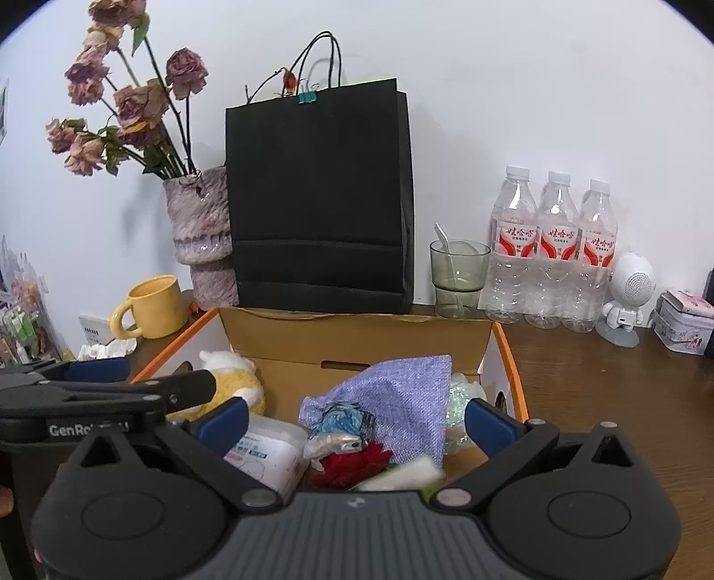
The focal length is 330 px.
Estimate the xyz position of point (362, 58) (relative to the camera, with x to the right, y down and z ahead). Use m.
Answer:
(0.006, -0.389, 0.378)

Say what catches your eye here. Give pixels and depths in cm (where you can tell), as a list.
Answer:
- tin (682,325)
- blue packet (341,422): 22.6 cm
- glass (457,277)
- white figurine (629,299): 36.2 cm
- box (357,333): 35.4 cm
- plush toy (236,381): 27.7 cm

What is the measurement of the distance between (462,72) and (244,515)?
1.692ft

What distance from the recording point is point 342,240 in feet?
1.344

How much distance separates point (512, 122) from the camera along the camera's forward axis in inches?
14.46

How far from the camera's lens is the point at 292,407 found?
33.2 centimetres

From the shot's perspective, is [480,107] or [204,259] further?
[204,259]

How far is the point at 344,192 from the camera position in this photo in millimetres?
380

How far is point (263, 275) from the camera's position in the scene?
1.536 ft

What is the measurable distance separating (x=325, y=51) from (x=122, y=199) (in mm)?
602

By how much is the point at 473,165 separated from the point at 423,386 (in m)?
0.343

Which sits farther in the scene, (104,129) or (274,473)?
(104,129)

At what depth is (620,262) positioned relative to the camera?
0.364 metres

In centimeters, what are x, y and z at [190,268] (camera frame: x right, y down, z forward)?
(-28.8, -9.1, 51.7)

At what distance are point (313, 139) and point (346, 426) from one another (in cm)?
33.3

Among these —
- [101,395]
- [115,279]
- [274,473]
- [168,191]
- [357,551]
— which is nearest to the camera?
[357,551]

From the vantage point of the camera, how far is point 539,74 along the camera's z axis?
1.033ft

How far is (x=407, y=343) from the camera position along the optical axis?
1.133 feet
